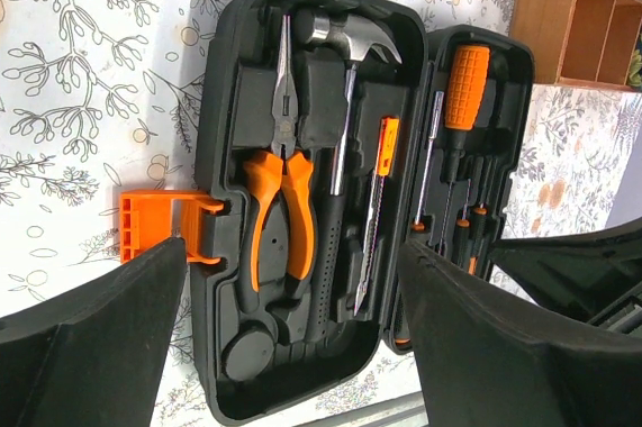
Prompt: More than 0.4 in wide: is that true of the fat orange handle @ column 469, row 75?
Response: Yes

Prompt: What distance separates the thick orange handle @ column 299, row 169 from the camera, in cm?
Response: The depth is 24.5 cm.

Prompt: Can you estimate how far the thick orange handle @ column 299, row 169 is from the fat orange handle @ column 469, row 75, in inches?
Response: About 6.4 in apart.

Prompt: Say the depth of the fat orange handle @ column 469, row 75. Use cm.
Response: Roughly 32.0 cm from the viewpoint.

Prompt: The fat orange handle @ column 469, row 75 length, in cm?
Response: 6.1 cm, roughly.

